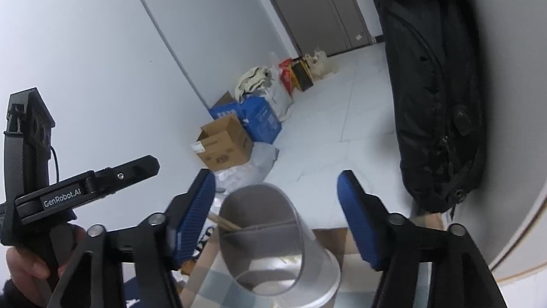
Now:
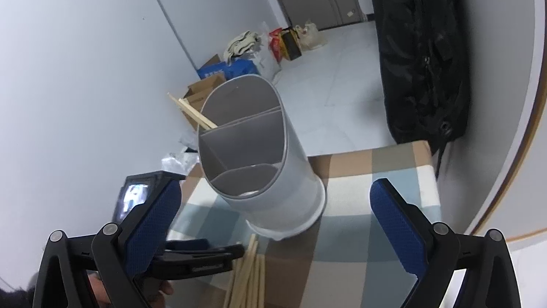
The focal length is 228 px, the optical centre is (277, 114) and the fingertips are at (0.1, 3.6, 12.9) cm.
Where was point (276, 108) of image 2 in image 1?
[292, 220]
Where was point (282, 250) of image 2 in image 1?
out of view
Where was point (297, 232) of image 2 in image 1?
[314, 307]
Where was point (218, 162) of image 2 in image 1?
[239, 258]
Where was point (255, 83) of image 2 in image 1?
[268, 193]
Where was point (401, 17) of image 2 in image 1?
[422, 102]
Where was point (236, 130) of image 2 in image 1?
[255, 235]
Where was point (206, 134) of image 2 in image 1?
[227, 235]
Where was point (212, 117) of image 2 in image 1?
[231, 218]
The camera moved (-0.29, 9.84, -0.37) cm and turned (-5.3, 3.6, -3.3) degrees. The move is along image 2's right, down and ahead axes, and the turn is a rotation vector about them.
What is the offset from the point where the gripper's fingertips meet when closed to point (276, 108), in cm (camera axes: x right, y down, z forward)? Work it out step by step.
Match in image 1: (292, 220)
Lens distortion: too large to triangulate
Estimated depth ≈ 23.1 cm
Right of the camera = (x - centre x) * depth / focal length = (276 - 277) * 23.1 / 228 = -0.1 cm
Down from the camera = (y - centre y) * depth / focal length = (108 - 114) * 23.1 / 228 = -0.6 cm
From the fingertips = (right, down, depth) - fingertips = (-0.1, -0.6, 23.1) - (0.1, 3.6, 12.9) = (-0.2, -4.2, 10.2) cm
Would closing now pinch that exact spot? no
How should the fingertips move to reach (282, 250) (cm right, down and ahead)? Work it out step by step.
Match in image 1: out of view, so can't triangulate
Estimated depth ≈ 24.7 cm
Right of the camera ≈ 0.7 cm
Down from the camera ≈ 17.0 cm
From the fingertips = (right, down, depth) - fingertips = (0.7, 17.0, 24.7) - (0.1, 3.6, 12.9) = (0.6, 13.4, 11.8) cm
Would closing now pinch that exact spot? no
